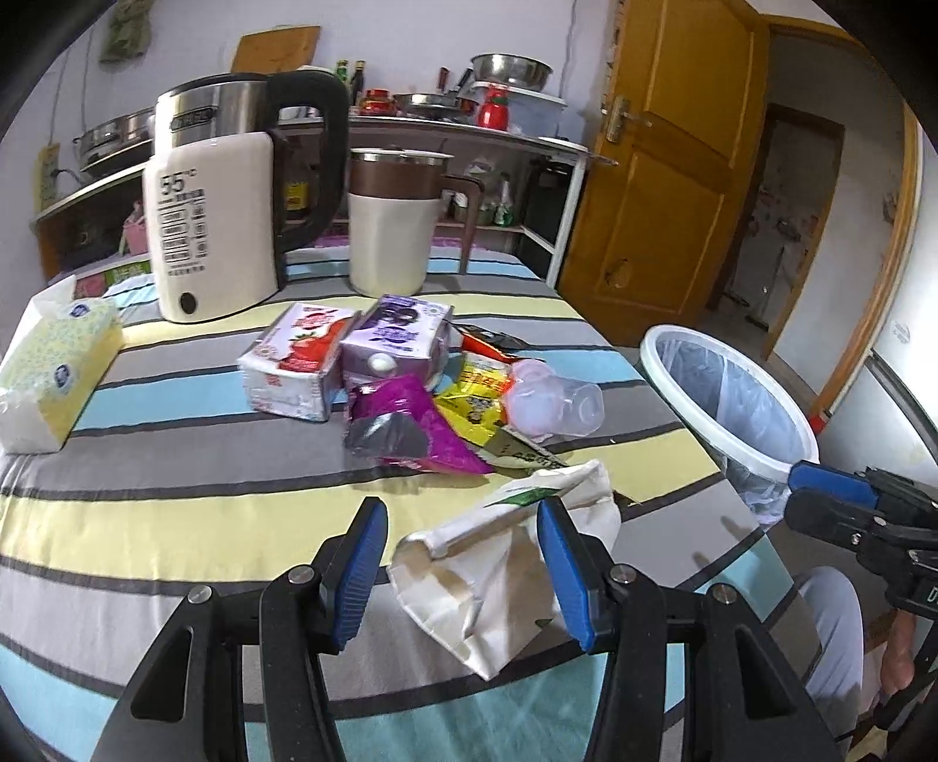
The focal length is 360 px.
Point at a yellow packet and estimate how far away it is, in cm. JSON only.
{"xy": [470, 403], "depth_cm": 19.9}
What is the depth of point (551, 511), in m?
0.107
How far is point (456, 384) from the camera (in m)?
0.205
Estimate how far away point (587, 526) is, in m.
0.132
